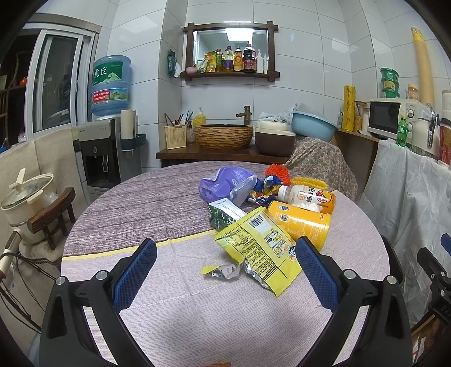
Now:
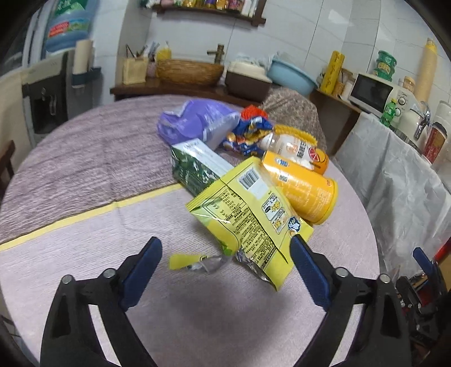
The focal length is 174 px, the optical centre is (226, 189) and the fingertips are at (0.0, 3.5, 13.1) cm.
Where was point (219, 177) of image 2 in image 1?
[236, 221]
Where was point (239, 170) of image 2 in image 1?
[249, 216]
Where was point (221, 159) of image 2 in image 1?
[240, 210]
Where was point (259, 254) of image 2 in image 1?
[262, 269]
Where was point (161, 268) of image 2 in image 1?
[195, 276]
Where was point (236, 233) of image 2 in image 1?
[244, 254]
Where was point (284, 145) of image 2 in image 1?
[296, 194]
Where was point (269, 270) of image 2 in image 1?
[270, 281]
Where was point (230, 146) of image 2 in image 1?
[253, 201]
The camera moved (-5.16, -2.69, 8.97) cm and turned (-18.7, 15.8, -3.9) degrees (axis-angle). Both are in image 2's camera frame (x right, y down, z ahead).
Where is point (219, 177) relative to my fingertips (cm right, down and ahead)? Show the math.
Same point in image 1: (236, 221)
Lens distortion: small
Corrected for the turn = (236, 221) rotated by (18.7, -15.8, 3.9) degrees = (187, 162)
Parallax in x = 187 - 219 = -32 px
Pixels from centre = 187 - 226 = -39 px
Depth = (focal length · move right - pixels from centre · move ahead) / parallax = (174 · (-5.16) - (-39) · 8.97) / (-32) = (-897.84 - (-349.83)) / (-32) = -548.01 / (-32) = 17.1 cm
Right of the camera = (x - centre x) · depth / focal length = (219 - 226) · 17.1 / 174 = -0.7 cm
Down from the camera = (y - centre y) · depth / focal length = (177 - 189) · 17.1 / 174 = -1.2 cm
From the fingertips = (right, down, depth) - fingertips = (-0.7, -1.2, 17.1) - (0.0, 3.5, 13.1) = (-0.7, -4.7, 4.0) cm
Between the fingers? no
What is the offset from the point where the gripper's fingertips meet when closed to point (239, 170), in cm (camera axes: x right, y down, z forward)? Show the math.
Same point in image 1: (249, 216)
Lens distortion: small
Corrected for the turn = (249, 216) rotated by (18.7, -15.8, 3.9) degrees = (200, 158)
Parallax in x = 200 - 239 = -39 px
Pixels from centre = 200 - 226 = -26 px
Depth = (focal length · move right - pixels from centre · move ahead) / parallax = (174 · (-5.16) - (-26) · 8.97) / (-39) = (-897.84 - (-233.22)) / (-39) = -664.62 / (-39) = 17.0 cm
Right of the camera = (x - centre x) · depth / focal length = (239 - 226) · 17.0 / 174 = 1.3 cm
Down from the camera = (y - centre y) · depth / focal length = (170 - 189) · 17.0 / 174 = -1.9 cm
From the fingertips = (right, down, depth) - fingertips = (1.3, -1.9, 17.0) - (0.0, 3.5, 13.1) = (1.3, -5.4, 3.9) cm
Between the fingers? no
